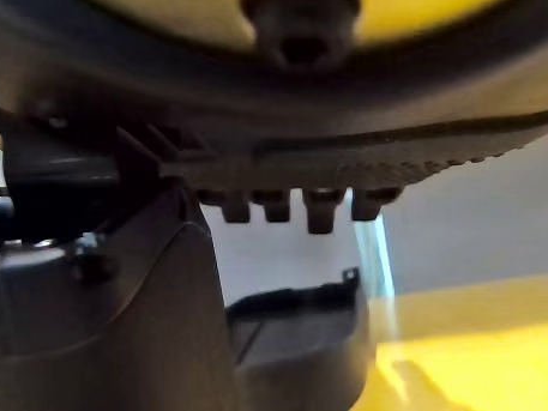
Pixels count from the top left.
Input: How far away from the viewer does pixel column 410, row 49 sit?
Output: ~5.3 centimeters
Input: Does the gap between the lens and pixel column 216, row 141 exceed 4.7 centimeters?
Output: yes
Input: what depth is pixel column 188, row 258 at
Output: ~6.7 centimeters
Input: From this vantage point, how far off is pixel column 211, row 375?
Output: ~7.5 centimeters
